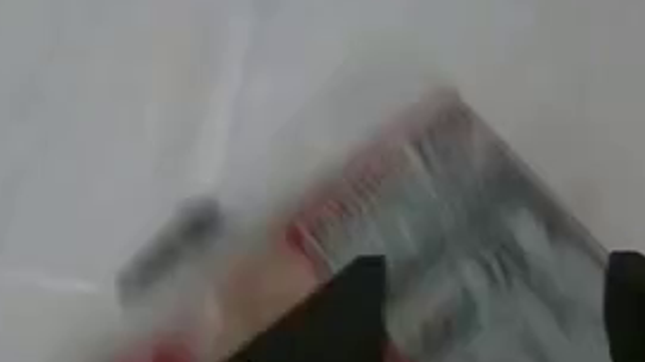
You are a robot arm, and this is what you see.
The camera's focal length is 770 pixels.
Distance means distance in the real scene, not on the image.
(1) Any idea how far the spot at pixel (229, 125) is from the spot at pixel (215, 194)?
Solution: Roughly 14 mm.
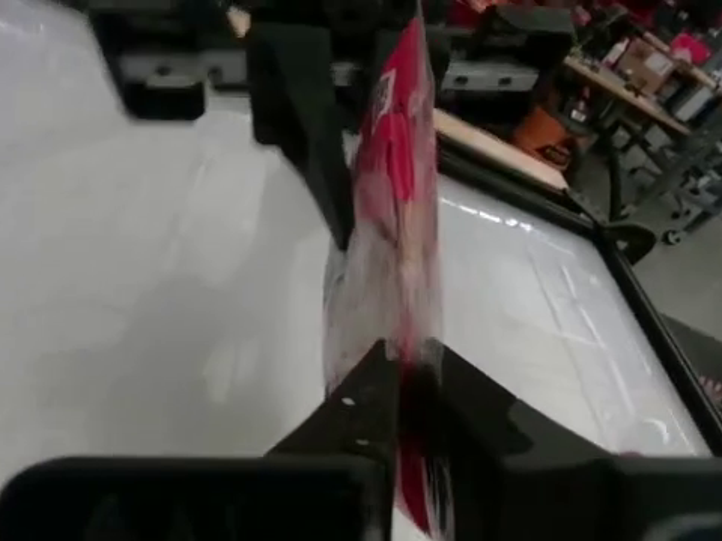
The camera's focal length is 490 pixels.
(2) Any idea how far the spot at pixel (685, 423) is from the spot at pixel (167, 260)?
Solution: Roughly 467 mm.
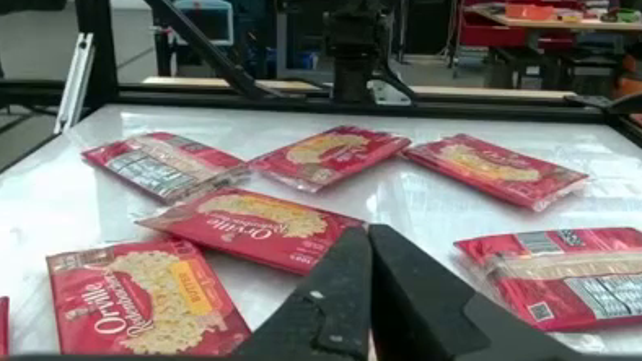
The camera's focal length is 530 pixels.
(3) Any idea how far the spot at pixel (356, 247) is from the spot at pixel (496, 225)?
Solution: Roughly 398 mm.
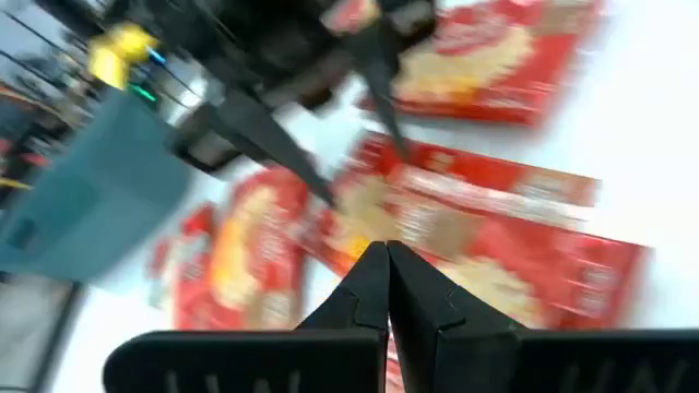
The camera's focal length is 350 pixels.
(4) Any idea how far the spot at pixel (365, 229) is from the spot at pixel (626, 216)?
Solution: Roughly 132 mm.
